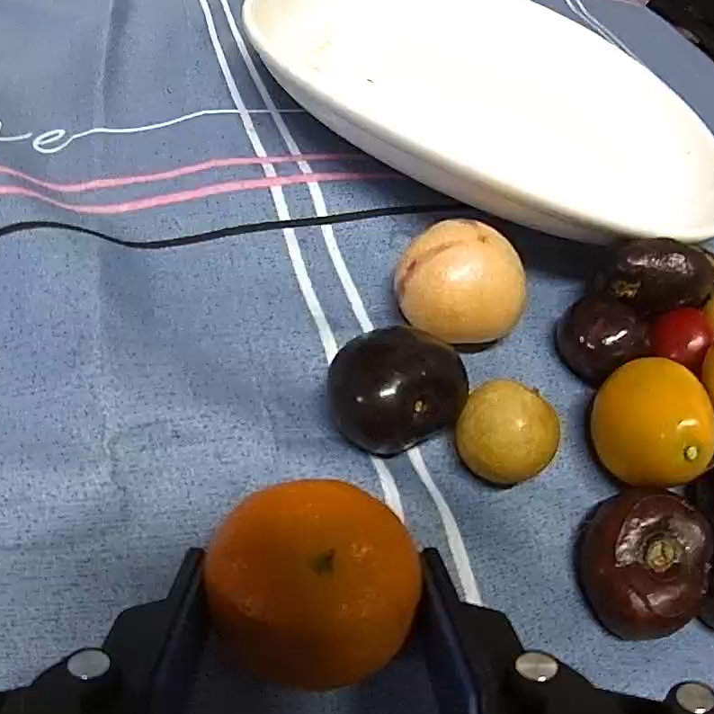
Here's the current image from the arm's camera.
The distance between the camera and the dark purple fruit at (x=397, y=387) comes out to 0.13 m.
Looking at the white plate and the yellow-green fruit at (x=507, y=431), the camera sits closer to the yellow-green fruit.
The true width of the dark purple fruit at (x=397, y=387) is 0.04 m.
